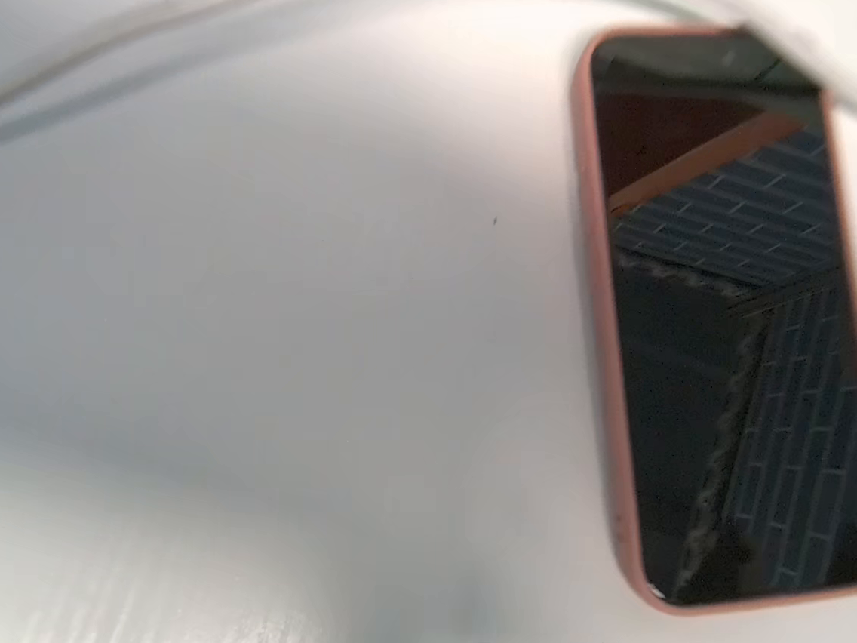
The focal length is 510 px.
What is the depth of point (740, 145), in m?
0.145
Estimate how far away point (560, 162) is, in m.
0.141
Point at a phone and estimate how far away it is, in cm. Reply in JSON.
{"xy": [751, 505], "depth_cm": 13.3}
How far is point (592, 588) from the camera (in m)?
0.131
